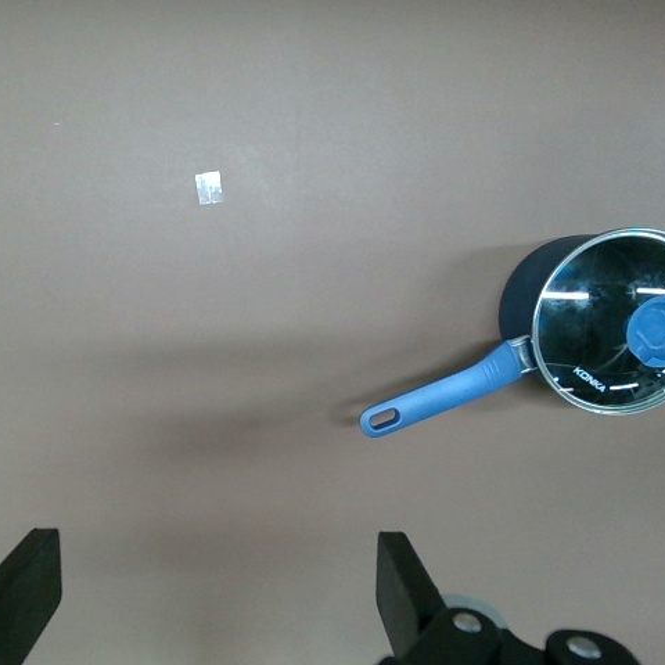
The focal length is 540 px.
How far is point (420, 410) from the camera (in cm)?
48.3
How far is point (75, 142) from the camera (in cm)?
53.0
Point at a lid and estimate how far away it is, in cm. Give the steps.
Pixel: (613, 338)
Edge pixels: (613, 232), (613, 410)
Apparent span = 410 − 232 = 178 px
True span ≈ 16.9 cm
Distance from the camera = focal length × true span ÷ apparent span = 540 × 16.9 ÷ 178 = 51.3 cm
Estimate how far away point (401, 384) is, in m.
0.577
